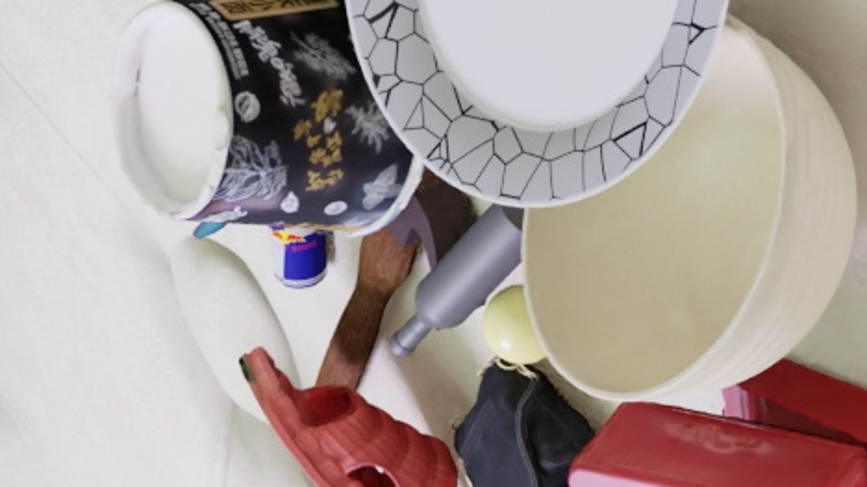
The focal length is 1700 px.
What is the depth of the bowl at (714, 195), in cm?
65.1
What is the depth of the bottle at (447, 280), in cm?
84.5
